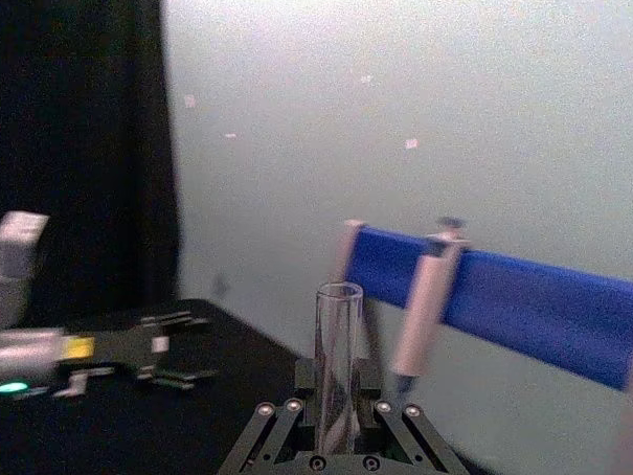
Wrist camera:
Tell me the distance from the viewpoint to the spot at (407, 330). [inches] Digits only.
13.4
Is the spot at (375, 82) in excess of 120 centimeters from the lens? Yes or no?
No
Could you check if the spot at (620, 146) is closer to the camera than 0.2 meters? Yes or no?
No
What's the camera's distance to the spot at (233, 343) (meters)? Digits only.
0.748
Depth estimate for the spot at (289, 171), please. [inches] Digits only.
27.3
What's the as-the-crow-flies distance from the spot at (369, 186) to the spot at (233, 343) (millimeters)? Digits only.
391
